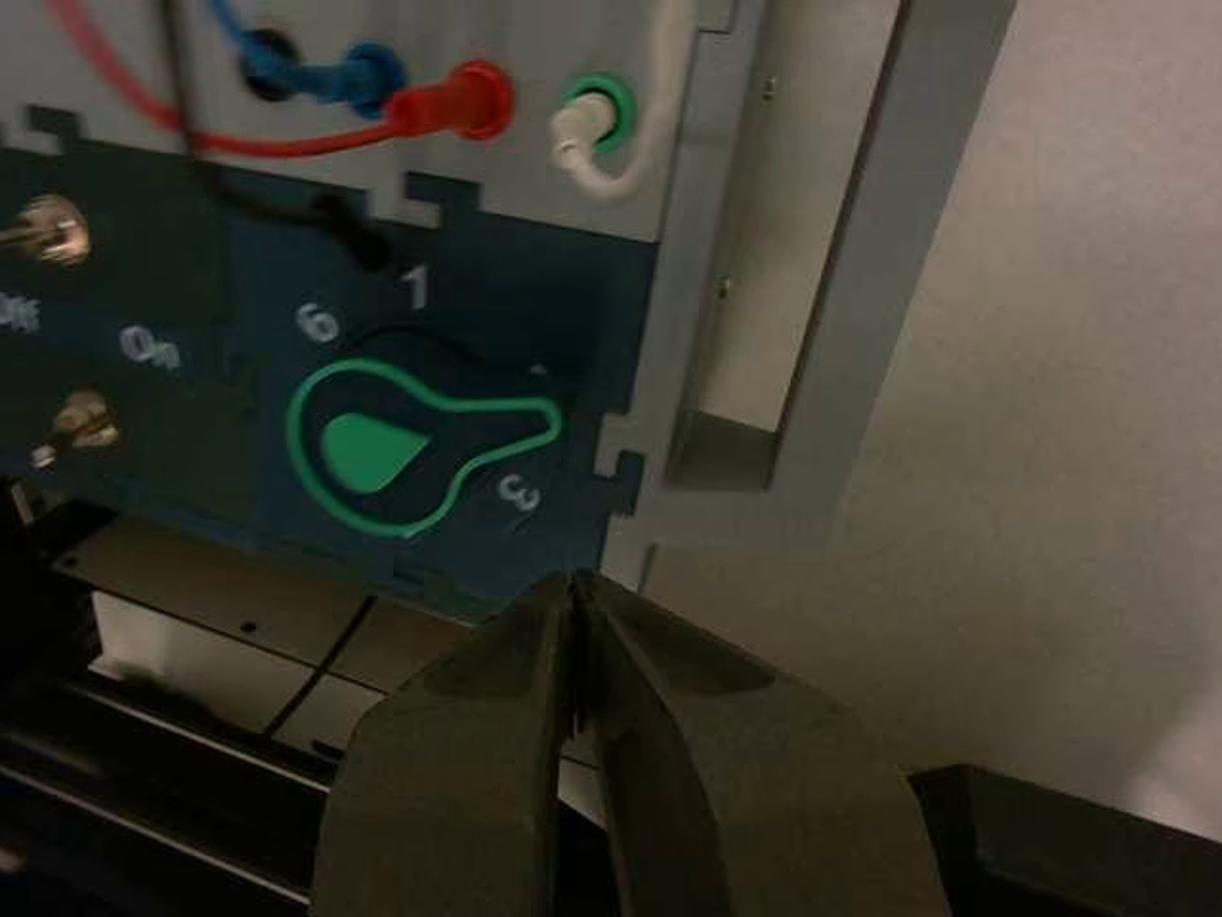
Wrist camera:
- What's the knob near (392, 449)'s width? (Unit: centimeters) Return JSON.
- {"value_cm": 5.7}
